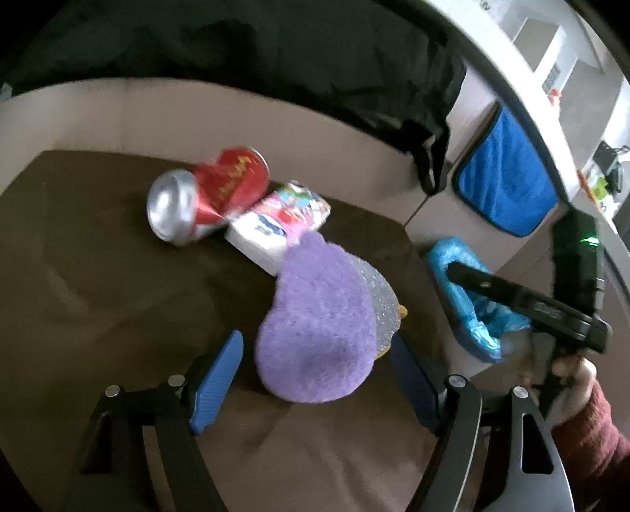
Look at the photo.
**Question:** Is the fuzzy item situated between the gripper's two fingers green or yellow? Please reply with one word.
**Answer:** Purple

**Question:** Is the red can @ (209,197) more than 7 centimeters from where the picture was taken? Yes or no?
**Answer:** Yes

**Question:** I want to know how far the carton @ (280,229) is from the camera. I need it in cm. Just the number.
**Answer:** 20.8

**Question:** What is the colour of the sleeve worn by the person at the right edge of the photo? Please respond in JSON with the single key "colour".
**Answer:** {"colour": "red"}

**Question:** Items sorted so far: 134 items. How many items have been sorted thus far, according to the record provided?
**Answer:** 134 items

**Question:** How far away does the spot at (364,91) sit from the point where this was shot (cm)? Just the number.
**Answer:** 20.9

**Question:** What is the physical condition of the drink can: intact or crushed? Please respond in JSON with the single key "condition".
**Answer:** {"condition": "crushed"}

